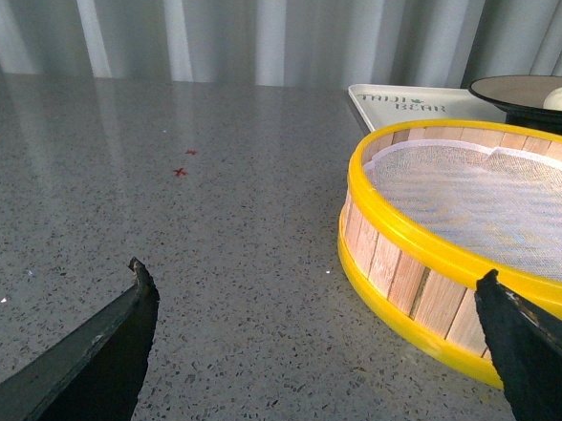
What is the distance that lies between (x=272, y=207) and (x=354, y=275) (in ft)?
0.36

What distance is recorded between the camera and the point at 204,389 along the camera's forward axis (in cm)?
18.4

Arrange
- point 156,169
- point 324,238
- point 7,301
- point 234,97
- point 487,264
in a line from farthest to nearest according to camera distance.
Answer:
1. point 234,97
2. point 156,169
3. point 324,238
4. point 7,301
5. point 487,264

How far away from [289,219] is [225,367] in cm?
14.4

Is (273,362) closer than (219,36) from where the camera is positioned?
Yes

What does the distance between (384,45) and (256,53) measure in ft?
0.71

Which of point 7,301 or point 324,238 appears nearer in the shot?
point 7,301

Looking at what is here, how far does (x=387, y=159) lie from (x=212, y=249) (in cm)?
15.8

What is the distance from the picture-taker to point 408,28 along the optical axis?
25.19 inches

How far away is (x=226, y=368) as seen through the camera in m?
0.19

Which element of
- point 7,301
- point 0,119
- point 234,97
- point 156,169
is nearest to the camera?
point 7,301

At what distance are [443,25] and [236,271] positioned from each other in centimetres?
57.9

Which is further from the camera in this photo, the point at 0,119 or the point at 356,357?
the point at 0,119

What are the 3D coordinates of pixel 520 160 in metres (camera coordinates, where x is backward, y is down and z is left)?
(-0.332, -0.044, -0.210)

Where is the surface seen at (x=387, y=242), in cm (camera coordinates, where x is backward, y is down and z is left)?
(-20.5, 1.7, -5.7)

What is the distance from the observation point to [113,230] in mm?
288

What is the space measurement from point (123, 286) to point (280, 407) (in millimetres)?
124

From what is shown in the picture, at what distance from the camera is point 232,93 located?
0.62 metres

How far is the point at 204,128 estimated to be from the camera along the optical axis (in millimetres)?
478

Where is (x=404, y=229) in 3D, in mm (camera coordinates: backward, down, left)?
(-195, 10, -63)

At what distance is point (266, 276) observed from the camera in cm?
25.3

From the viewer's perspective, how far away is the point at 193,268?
25.6cm

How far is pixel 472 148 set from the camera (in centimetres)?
34.1
